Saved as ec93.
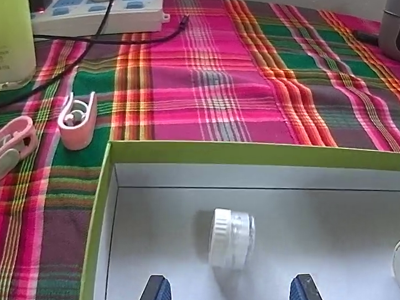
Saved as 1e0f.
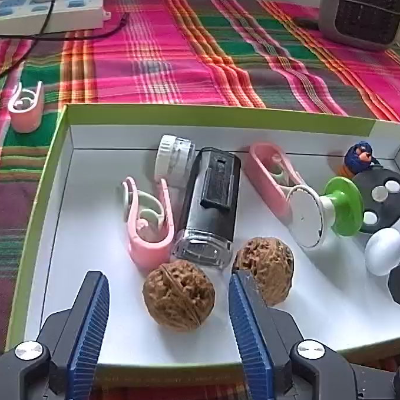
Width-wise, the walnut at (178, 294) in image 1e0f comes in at 3.0 centimetres.
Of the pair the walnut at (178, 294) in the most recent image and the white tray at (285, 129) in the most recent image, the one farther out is the white tray.
